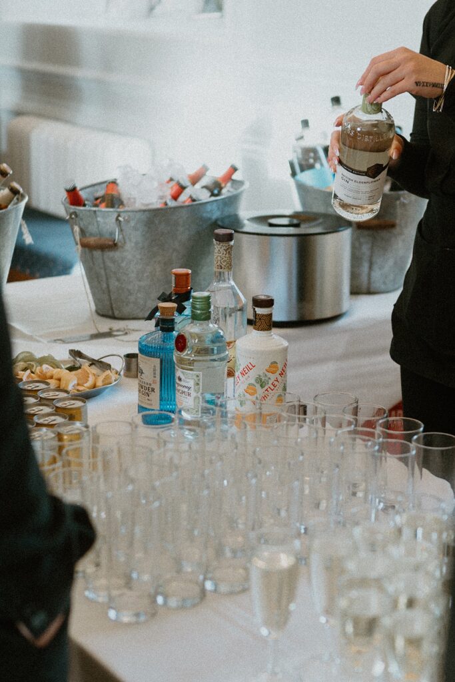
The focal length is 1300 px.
1. the gin bottle with green cap near (200, 359), width
(in m)
0.1
2. Along its longest axis, how long is the gin bottle with green cap near (200, 359) (m)?
0.2
3. Please estimate the real-world length of the ice bucket lid, taking its longest visible dimension. (in m)
0.3
4. Let me know the depth of the ice bucket lid. (in m)
3.1
5. Tell me the actual length of the tall clear glass bottle near (227, 299). (in m)
0.3
